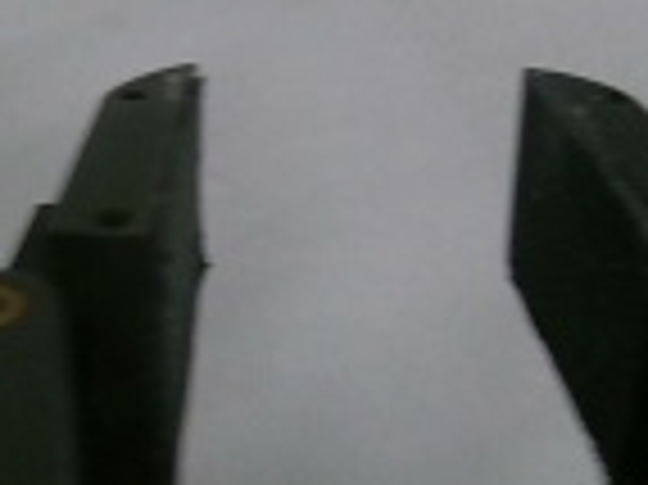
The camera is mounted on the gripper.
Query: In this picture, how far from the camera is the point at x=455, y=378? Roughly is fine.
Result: Roughly 16 cm.
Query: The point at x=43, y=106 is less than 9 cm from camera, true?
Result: No.
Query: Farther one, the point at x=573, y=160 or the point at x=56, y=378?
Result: The point at x=573, y=160.
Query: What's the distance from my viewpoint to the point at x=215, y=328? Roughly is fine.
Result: Roughly 15 cm.
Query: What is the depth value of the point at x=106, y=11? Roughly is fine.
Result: Roughly 16 cm.
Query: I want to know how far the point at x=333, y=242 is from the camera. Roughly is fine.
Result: Roughly 16 cm.
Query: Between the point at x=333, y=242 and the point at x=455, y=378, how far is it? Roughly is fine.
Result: Roughly 3 cm.
